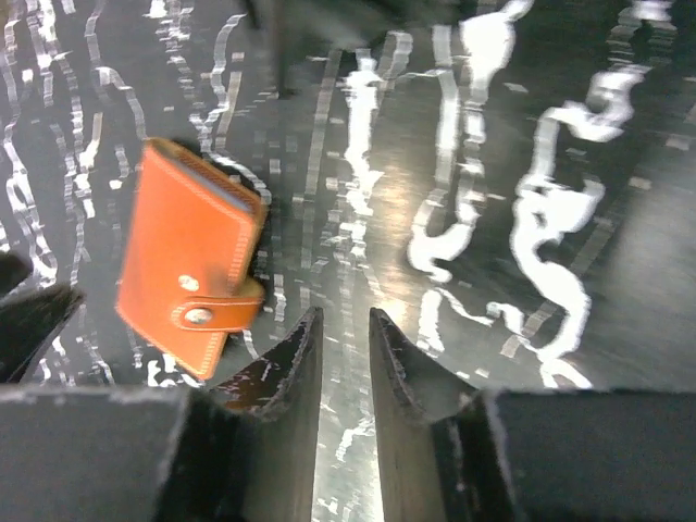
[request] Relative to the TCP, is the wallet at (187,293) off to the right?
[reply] No
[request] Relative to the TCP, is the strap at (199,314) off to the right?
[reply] No
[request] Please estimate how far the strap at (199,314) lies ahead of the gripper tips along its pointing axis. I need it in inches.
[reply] Around 1.0 in forward.
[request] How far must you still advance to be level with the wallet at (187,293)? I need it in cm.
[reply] 4.4 cm forward.
